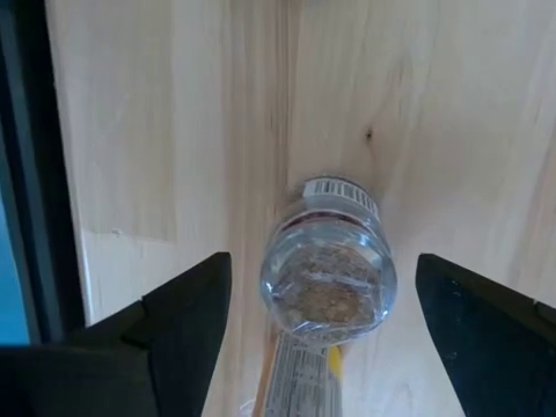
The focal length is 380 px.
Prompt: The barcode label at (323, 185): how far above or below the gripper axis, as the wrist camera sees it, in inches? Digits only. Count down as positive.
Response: -0.5

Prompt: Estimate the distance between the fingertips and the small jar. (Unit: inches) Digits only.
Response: 0.3

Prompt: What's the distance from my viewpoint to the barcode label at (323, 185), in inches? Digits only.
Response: 5.5

